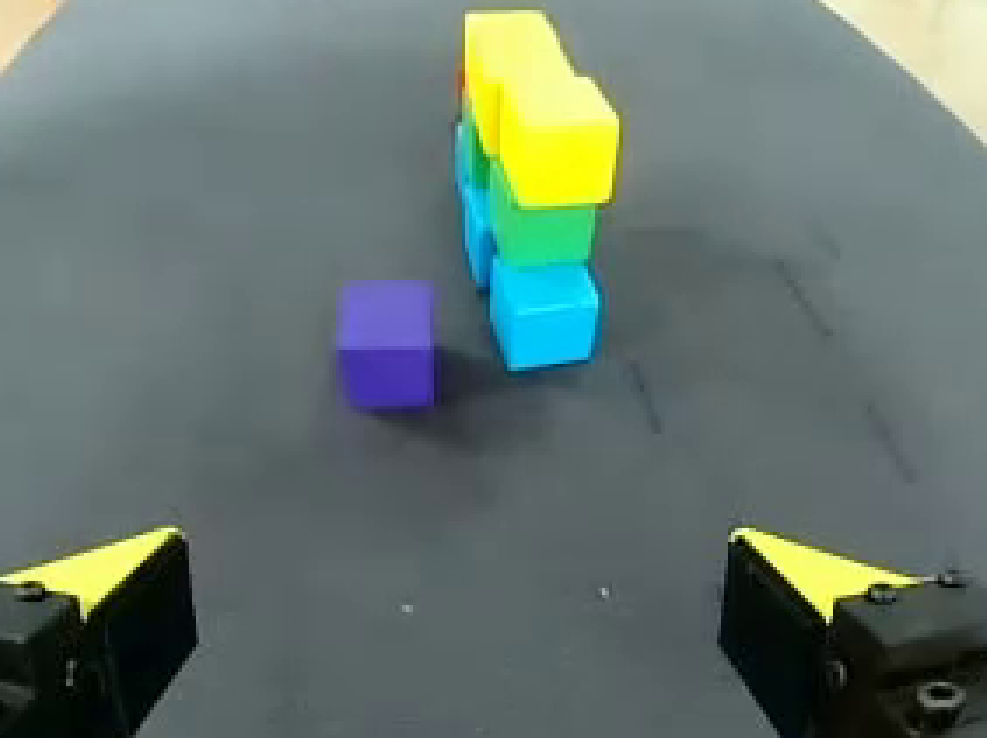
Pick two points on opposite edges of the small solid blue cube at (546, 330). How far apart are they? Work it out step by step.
True size ≈ 3.4 cm
Endpoints: (546, 267), (546, 365)
Size in pixels = 365 - 267 = 98 px
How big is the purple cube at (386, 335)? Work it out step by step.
True size ≈ 4.1 cm
Endpoints: (386, 281), (386, 407)
Size in pixels = 407 - 281 = 126 px
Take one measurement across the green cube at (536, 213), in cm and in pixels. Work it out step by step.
True size ≈ 3.4 cm
Endpoints: (491, 213), (596, 213)
Size in pixels = 596 - 491 = 105 px
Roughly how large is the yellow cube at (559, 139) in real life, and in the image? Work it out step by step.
True size ≈ 3.5 cm
Endpoints: (502, 139), (617, 139)
Size in pixels = 617 - 502 = 115 px
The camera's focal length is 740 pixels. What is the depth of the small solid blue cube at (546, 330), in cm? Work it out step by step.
Depth = focal length * true size / size in pixels = 740 * 3.4 / 98 = 25.7 cm
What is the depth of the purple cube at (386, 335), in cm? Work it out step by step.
Depth = focal length * true size / size in pixels = 740 * 4.1 / 126 = 24.1 cm
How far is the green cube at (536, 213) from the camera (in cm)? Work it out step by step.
Depth = focal length * true size / size in pixels = 740 * 3.4 / 105 = 24.0 cm
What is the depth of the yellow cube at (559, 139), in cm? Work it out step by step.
Depth = focal length * true size / size in pixels = 740 * 3.5 / 115 = 22.5 cm
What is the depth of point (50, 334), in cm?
26.6
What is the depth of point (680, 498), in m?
0.217
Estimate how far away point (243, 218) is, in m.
0.324
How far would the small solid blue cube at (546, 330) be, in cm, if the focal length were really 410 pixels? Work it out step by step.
Depth = focal length * true size / size in pixels = 410 * 3.4 / 98 = 14.2 cm
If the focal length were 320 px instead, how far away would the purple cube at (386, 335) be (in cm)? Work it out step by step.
Depth = focal length * true size / size in pixels = 320 * 4.1 / 126 = 10.4 cm
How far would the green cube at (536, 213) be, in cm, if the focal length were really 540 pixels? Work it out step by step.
Depth = focal length * true size / size in pixels = 540 * 3.4 / 105 = 17.5 cm
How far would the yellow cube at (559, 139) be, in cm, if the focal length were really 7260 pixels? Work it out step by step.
Depth = focal length * true size / size in pixels = 7260 * 3.5 / 115 = 221.0 cm
